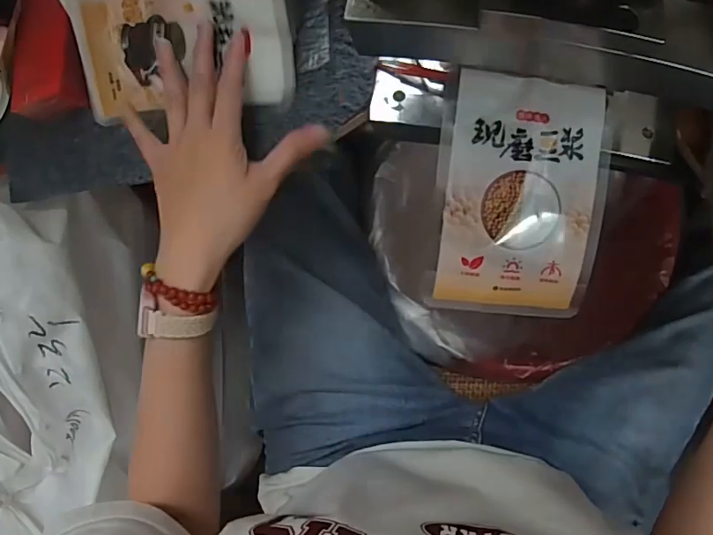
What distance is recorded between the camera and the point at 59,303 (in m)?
0.402

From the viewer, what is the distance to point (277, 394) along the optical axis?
50.5cm

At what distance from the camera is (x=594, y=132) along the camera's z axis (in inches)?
12.03

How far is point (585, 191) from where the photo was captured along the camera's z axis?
314 millimetres

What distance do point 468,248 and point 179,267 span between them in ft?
0.599

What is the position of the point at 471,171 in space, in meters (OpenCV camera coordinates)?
(0.070, -0.060, 0.326)

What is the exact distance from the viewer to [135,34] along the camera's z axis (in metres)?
0.360

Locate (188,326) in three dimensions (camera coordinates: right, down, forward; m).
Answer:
(-0.107, 0.036, 0.332)

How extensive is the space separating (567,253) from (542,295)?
33mm

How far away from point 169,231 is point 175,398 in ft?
0.354

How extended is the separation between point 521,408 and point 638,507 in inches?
6.31

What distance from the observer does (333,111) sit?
377 mm

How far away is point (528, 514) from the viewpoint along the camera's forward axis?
0.286 metres

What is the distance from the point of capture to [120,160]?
1.315 feet

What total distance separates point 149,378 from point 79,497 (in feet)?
0.787

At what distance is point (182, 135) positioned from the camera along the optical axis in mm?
348

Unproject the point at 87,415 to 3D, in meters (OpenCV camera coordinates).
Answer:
(-0.258, 0.133, 0.455)
